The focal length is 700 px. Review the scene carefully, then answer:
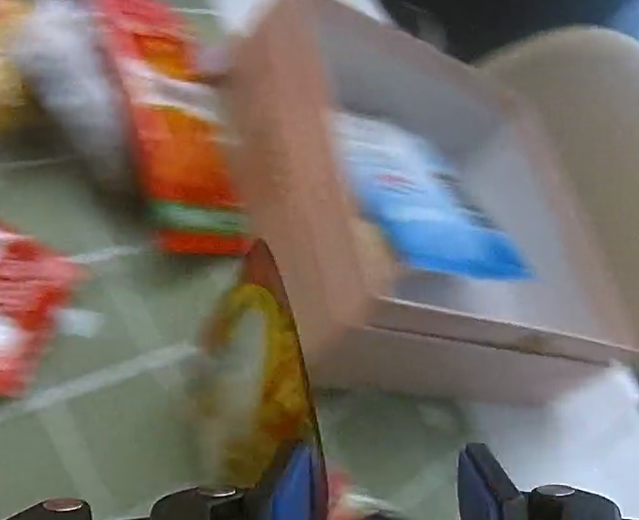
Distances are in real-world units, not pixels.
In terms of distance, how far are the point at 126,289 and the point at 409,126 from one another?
24.7 centimetres

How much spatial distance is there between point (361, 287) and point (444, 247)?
9.6 cm

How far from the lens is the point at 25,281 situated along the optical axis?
0.762 ft

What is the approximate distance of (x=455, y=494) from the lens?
1.019 feet

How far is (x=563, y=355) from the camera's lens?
0.33 metres

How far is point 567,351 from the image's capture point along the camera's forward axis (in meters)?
0.33

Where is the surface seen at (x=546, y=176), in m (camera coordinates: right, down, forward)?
(0.144, -0.054, 0.432)

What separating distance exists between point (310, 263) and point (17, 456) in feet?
0.44

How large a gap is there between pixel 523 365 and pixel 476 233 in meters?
0.07

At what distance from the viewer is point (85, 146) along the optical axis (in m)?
0.27

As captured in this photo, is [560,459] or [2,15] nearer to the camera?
[2,15]

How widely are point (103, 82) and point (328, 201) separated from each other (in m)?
0.11

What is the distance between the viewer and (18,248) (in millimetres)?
237

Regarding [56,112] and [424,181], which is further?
[424,181]

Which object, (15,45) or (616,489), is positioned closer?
(15,45)

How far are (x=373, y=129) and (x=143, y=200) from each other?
0.515 ft

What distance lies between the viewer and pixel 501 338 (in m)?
0.29

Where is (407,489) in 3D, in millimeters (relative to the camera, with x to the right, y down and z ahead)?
(38, 100, 295)

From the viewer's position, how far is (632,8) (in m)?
1.73

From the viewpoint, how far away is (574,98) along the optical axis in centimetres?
75.5

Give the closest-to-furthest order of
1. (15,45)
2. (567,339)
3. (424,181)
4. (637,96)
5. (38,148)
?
(15,45)
(38,148)
(567,339)
(424,181)
(637,96)

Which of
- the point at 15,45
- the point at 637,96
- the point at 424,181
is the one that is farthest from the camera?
the point at 637,96

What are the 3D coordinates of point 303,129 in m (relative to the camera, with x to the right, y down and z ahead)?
(-0.007, -0.057, 0.303)
